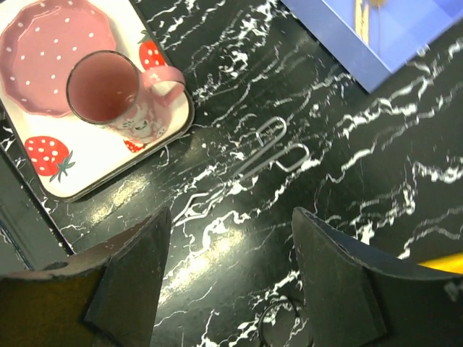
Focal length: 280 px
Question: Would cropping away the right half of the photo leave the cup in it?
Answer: yes

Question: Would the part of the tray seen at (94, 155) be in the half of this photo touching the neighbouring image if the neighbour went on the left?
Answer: yes

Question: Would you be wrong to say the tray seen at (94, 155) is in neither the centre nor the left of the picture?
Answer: yes

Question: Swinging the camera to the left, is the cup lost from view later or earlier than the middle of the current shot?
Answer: later

